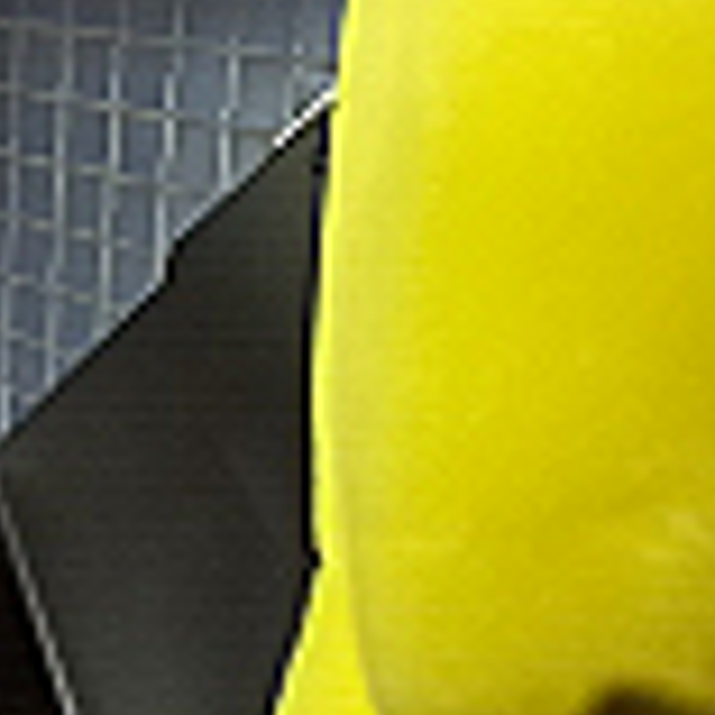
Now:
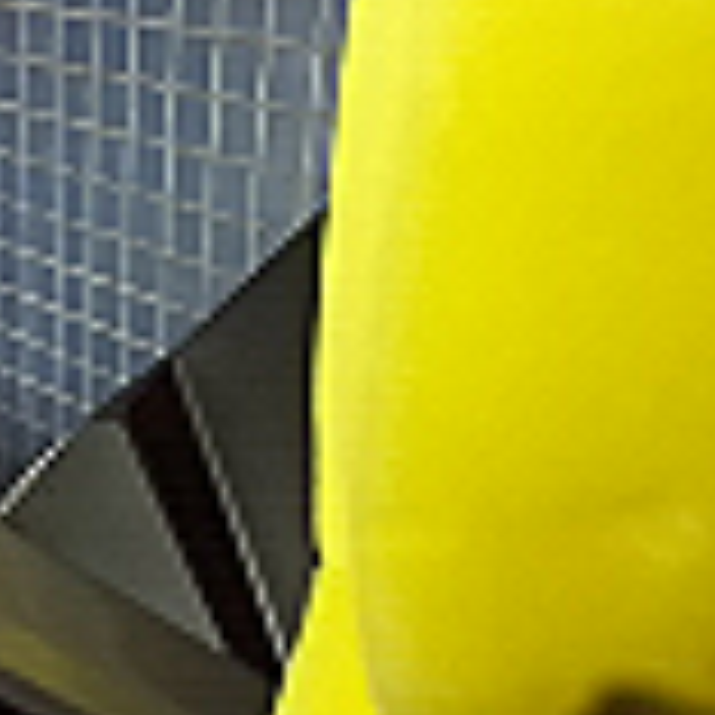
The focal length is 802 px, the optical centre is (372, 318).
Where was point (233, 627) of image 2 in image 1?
out of view
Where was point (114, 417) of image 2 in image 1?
out of view
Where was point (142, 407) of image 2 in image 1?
out of view
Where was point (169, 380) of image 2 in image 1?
out of view
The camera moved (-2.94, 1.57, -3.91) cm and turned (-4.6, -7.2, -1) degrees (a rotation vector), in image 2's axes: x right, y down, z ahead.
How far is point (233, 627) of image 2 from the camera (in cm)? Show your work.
Match in image 1: out of view, so can't triangulate
Depth ≈ 43.1 cm
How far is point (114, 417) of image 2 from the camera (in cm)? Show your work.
Match in image 1: out of view, so can't triangulate
Depth ≈ 45.5 cm
